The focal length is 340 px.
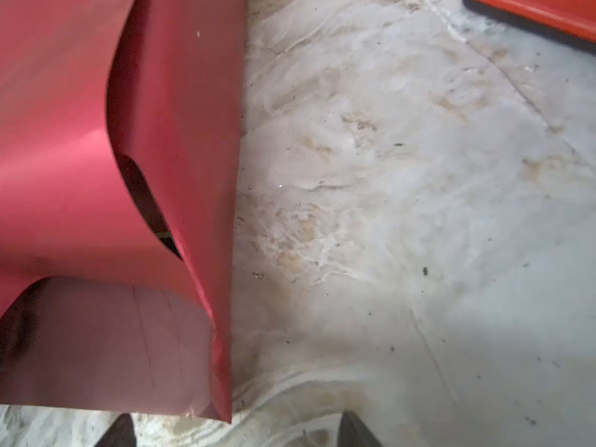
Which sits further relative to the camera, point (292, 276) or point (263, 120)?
point (263, 120)

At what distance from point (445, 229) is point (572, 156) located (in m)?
0.047

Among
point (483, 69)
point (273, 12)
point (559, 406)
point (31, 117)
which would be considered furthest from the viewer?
point (273, 12)

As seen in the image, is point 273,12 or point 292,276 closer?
point 292,276

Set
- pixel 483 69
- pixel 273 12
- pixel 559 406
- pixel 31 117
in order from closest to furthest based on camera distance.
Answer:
pixel 31 117
pixel 559 406
pixel 483 69
pixel 273 12

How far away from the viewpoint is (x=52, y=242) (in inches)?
4.04

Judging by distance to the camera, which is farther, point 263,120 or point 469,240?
point 263,120

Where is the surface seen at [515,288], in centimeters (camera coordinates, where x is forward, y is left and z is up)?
(12.7, -7.1, -2.1)

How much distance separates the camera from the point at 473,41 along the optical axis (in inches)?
6.23

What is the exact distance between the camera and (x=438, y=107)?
152 mm

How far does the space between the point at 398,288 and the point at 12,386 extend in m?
0.192

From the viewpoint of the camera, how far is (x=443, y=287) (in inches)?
5.16

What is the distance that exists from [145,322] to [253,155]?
90 mm

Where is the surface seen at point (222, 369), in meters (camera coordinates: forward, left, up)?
(0.123, 0.029, -0.052)

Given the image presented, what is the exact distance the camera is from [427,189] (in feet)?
0.468

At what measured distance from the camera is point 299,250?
144 millimetres

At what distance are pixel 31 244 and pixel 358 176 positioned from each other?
0.129m

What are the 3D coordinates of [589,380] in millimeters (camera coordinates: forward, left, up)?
(117, -85, -45)

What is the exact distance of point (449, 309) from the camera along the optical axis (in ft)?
0.422

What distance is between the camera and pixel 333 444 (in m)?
0.121

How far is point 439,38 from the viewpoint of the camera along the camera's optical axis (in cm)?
16.2

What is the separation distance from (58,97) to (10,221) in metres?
0.042

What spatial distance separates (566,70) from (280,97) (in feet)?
0.359
